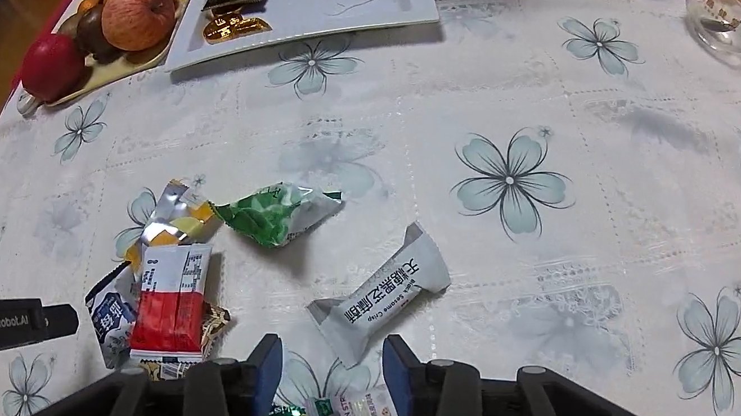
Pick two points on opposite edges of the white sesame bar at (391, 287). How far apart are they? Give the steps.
Actual span ~ 8.0 cm
Opposite edges: (326, 339), (439, 250)
Apparent span = sqrt((439 - 326)**2 + (339 - 250)**2) = 144 px
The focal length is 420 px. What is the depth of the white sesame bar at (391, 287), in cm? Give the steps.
Depth = focal length * actual span / apparent span = 420 * 8.0 / 144 = 23.3 cm
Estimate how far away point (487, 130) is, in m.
0.27
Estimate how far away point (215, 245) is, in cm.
27.5
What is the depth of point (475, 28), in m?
0.31
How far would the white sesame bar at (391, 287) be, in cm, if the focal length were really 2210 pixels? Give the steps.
Depth = focal length * actual span / apparent span = 2210 * 8.0 / 144 = 122.8 cm
